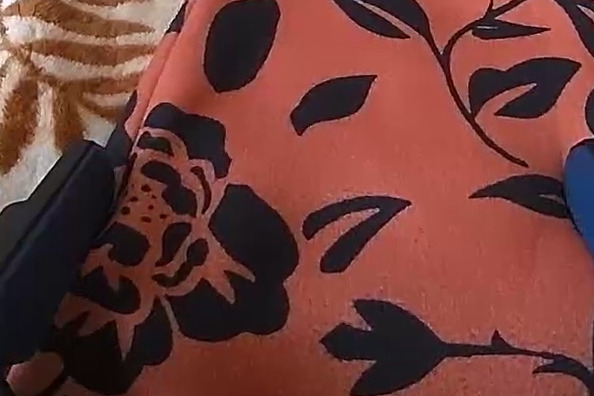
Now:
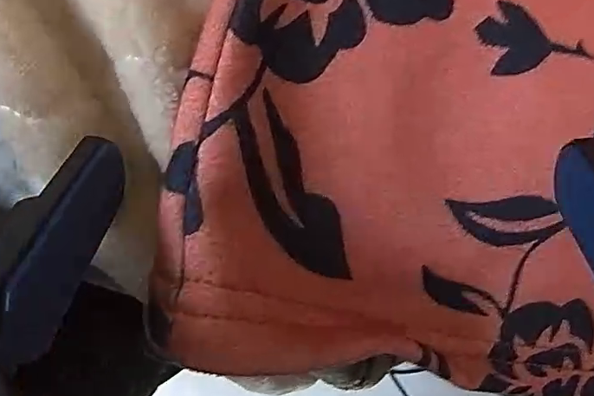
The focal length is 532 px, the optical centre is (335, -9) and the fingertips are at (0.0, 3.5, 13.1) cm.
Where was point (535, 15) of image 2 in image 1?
[417, 310]
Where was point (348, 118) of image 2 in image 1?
out of view
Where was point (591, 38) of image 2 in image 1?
[518, 325]
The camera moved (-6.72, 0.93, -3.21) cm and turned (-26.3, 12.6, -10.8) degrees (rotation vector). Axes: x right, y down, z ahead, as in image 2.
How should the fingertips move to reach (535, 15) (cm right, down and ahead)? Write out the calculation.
Match in image 1: (417, 310)
Lens distortion: large, but it has little effect on this depth
With the camera's turn undone = (417, 310) rotated by (26.3, -12.6, 10.8) degrees = (263, 32)
Shift in x = 263 − 535 = -272 px
Pixels from centre = 263 − 335 = -72 px
Depth = (focal length × move right − pixels from centre × move ahead) / shift = (532 × (-6.72) − (-72) × (-3.21)) / (-272) = (-3575.04 − 231.12) / (-272) = -3806.16 / (-272) = 14.0 cm
Right of the camera ≈ 5.6 cm
Down from the camera ≈ 0.7 cm
Offset = (right, down, depth) − fingertips = (5.6, 0.7, 14.0) − (0.0, 3.5, 13.1) = (5.6, -2.8, 0.9) cm
Would closing now pinch that exact spot? no
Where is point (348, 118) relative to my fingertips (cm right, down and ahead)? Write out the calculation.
Match in image 1: out of view, so can't triangulate
Depth by eye ≈ 12.1 cm
Right of the camera = (x − centre x) × depth / focal length = (348 − 335) × 12.1 / 532 = 0.3 cm
Down from the camera = (y − centre y) × depth / focal length = (118 − (-9)) × 12.1 / 532 = 2.9 cm
Offset = (right, down, depth) − fingertips = (0.3, 2.9, 12.1) − (0.0, 3.5, 13.1) = (0.3, -0.6, -1.0) cm
Would closing now pinch that exact spot? yes
